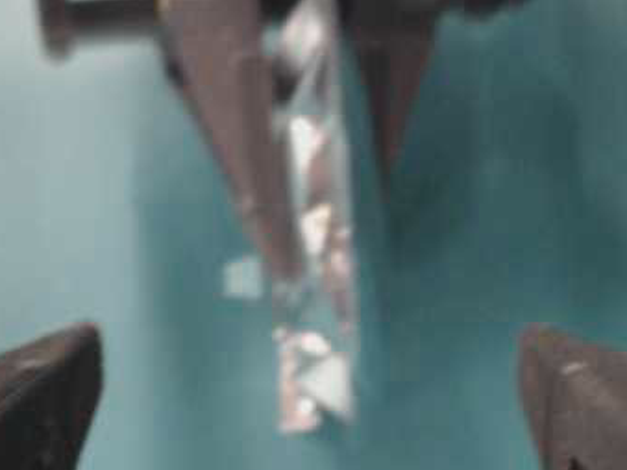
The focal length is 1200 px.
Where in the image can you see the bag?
(317, 217)

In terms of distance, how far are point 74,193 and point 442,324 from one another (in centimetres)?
13.7

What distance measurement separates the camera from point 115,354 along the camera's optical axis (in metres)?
0.41

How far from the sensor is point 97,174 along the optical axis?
1.403 feet

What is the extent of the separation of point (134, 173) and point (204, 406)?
0.284 feet

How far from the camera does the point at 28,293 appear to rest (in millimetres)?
417

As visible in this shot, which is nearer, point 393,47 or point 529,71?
point 393,47

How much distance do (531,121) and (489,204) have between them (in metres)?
0.04

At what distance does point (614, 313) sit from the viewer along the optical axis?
0.43 metres

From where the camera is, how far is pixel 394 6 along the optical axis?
37.2cm

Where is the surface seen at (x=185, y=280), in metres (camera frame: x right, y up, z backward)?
(-0.045, -0.016, -0.420)

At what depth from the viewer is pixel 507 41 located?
447 mm

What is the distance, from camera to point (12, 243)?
0.42 m

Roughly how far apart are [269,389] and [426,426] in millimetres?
56

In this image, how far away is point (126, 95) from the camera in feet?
1.43

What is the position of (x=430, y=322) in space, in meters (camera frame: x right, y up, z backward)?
(0.041, -0.031, -0.421)
